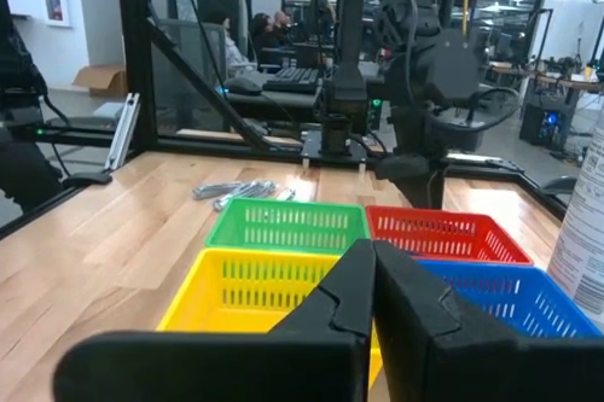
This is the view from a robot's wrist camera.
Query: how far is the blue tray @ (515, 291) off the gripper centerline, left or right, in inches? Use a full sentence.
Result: To line the gripper up with the blue tray @ (515, 291), it needs to move 5.9 inches to the right.
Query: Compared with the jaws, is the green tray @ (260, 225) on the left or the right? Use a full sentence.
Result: Aligning the TCP with the green tray @ (260, 225) requires a shift to the left.
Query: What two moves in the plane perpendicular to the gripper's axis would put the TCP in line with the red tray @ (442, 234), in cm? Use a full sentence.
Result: The sideways and vertical offset from the gripper's axis to the red tray @ (442, 234) is 10.9 centimetres to the right and 16.0 centimetres down.
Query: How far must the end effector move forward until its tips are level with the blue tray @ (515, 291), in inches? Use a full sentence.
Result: The remaining forward travel before the fingers are even with the blue tray @ (515, 291) is 8.2 inches.
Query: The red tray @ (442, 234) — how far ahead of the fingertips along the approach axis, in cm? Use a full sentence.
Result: The red tray @ (442, 234) lies ahead of the gripper tips, along the gripper axis, by 32.0 centimetres.
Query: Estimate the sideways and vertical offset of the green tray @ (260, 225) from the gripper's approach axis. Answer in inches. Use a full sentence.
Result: The sideways and vertical offset from the gripper's axis to the green tray @ (260, 225) is 4.1 inches to the left and 5.6 inches down.
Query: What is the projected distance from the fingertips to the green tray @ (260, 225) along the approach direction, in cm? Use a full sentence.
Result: Along where the gripper points, the separation between its tips and the green tray @ (260, 225) is 30.9 centimetres.
